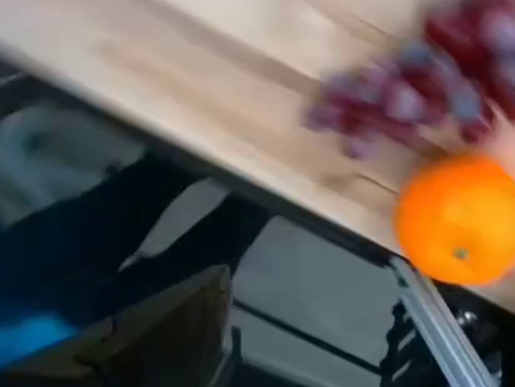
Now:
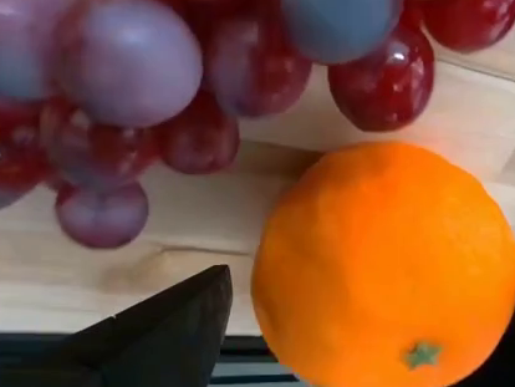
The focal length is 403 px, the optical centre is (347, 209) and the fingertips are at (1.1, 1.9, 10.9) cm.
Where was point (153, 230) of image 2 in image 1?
[360, 162]
